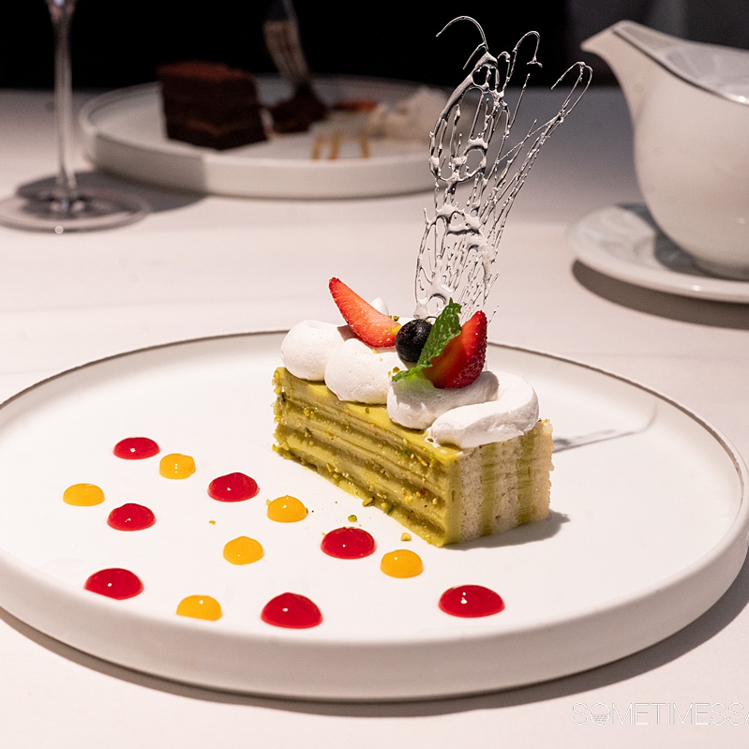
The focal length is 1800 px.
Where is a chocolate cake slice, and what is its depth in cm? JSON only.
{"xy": [210, 105], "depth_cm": 99.0}
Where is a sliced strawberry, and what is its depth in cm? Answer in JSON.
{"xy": [461, 355], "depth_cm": 59.2}
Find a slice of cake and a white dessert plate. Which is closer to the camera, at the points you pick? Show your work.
Slice of cake: at (415, 427), depth ≈ 60.0 cm
White dessert plate: at (375, 625), depth ≈ 54.4 cm
Depths: 54.4 < 60.0
Closer: white dessert plate
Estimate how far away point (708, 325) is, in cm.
78.6
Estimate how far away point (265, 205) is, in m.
0.951
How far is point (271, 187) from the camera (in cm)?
95.6
